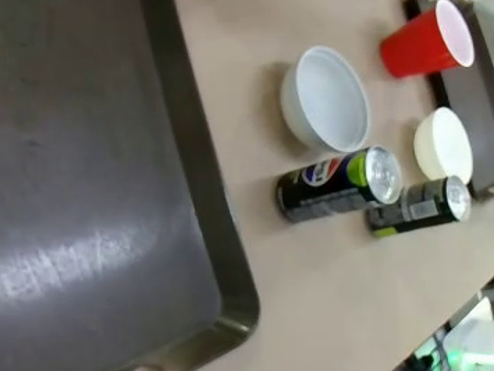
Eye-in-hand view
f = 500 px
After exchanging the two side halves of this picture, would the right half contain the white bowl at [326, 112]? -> no
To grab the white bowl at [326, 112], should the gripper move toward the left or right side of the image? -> right
